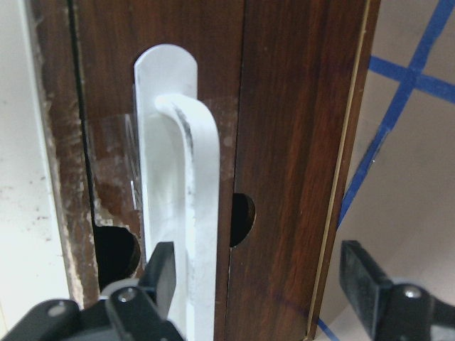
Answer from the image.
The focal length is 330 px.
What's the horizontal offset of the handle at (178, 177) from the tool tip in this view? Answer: 3.8 cm left
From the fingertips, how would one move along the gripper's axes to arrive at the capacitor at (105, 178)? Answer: I can't tell, because I don't see any capacitor.
